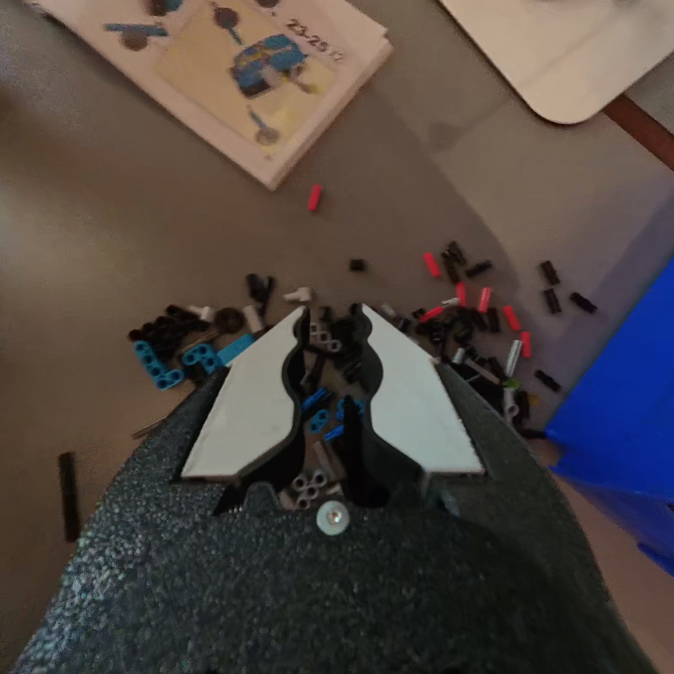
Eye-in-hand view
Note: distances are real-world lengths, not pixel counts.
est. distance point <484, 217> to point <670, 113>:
15.4 cm
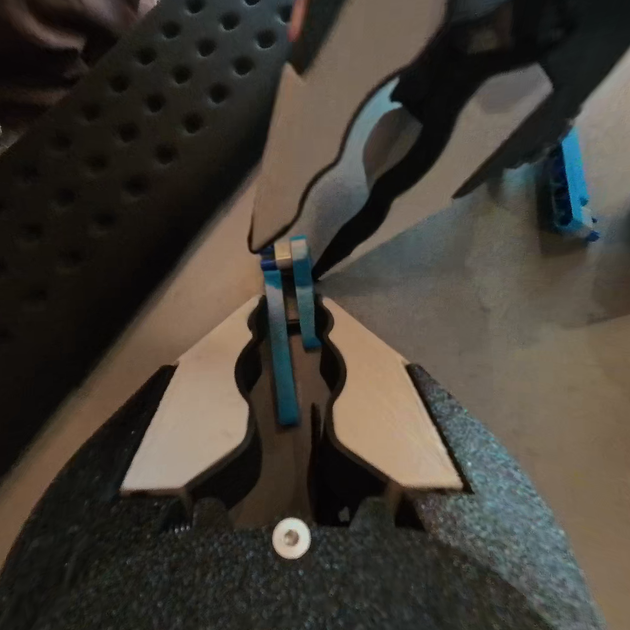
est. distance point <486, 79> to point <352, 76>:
4.1 cm
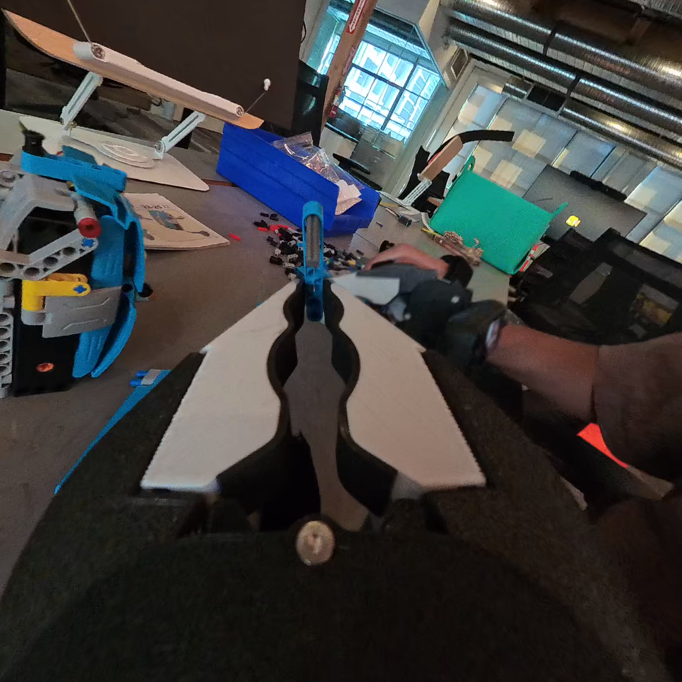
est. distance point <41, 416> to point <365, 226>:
69.3 cm
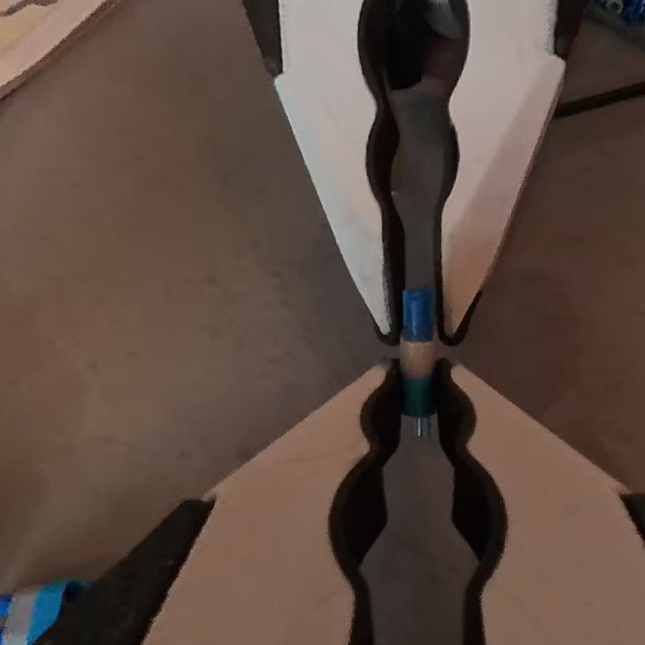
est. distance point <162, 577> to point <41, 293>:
17.0 cm
